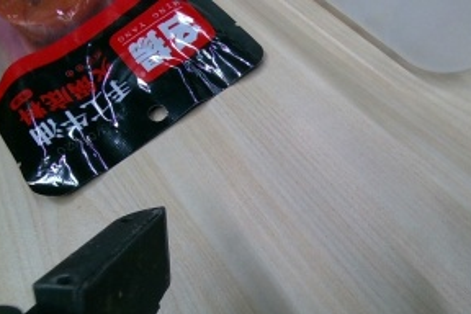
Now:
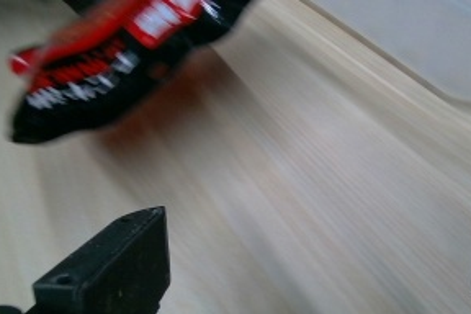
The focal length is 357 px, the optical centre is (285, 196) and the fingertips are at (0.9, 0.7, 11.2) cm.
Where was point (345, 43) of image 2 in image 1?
[308, 8]
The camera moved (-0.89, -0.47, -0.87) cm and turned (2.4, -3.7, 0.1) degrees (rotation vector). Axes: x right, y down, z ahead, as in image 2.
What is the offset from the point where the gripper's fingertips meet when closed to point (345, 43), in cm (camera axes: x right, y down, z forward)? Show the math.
Same point in image 1: (308, 8)
Lens distortion: small
Corrected for the turn = (308, 8) rotated by (-2.4, 3.7, -0.1) degrees = (330, 26)
Parallax in y = 26 - 43 = -17 px
Pixels from centre = 26 - 196 = -170 px
Depth = (focal length * move down - pixels from centre * move ahead) / parallax = (357 * (-0.47) - (-170) * (-0.87)) / (-17) = (-167.79 - 147.9) / (-17) = -315.69 / (-17) = 18.6 cm
Right of the camera = (x - centre x) * depth / focal length = (345 - 285) * 18.6 / 357 = 3.1 cm
Down from the camera = (y - centre y) * depth / focal length = (43 - 196) * 18.6 / 357 = -8.0 cm
From the fingertips = (right, down, depth) - fingertips = (3.1, -8.0, 18.6) - (0.9, 0.7, 11.2) = (2.2, -8.7, 7.4) cm
Between the fingers? no
